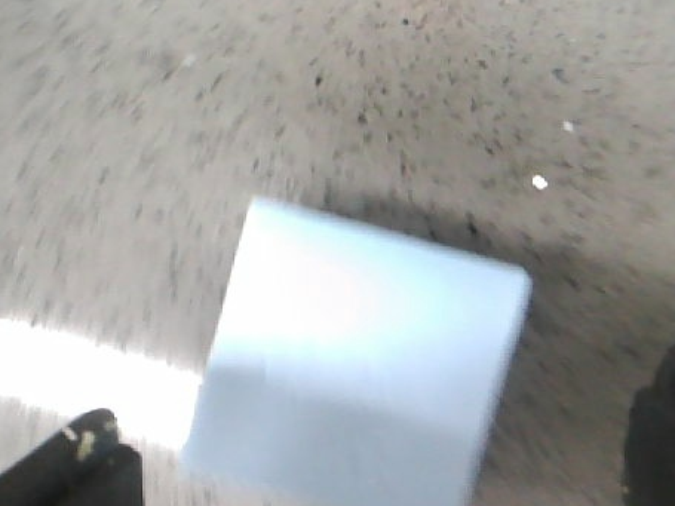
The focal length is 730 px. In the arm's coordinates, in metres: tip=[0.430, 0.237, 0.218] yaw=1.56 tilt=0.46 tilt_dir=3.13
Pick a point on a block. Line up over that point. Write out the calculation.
Block: pixel (359, 377)
Where the gripper would land: (380, 431)
Error right in the picture: about -0.003 m
Error up in the picture: about 0.011 m
Picture right, in the arm's axes = (cos(yaw), sin(yaw)) = (cos(1.56), sin(1.56)) = (0.011, 1.000)
Picture up, in the arm's axes = (-sin(yaw), cos(yaw)) = (-1.000, 0.011)
Move = error right * picture right + error up * picture up = -0.003 * (0.011, 1.000) + 0.011 * (-1.000, 0.011) = (-0.011, -0.003) m
Target = tip + move = (0.430, 0.237) + (-0.011, -0.003) = (0.419, 0.234) m
Length of the move = sqrt((-0.011)^2 + (-0.003)^2) = 0.011 m
Lined up before the move (within 0.02 m)? 0.011 < 0.02, so yes
